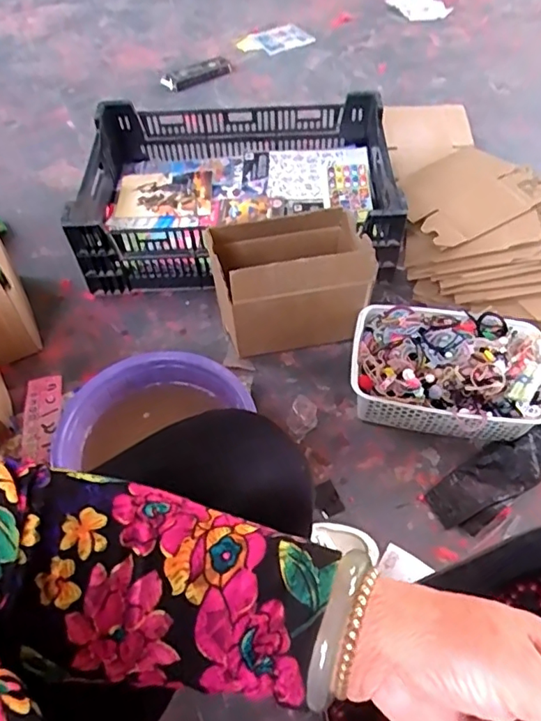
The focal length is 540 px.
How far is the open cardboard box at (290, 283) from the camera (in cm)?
91.0
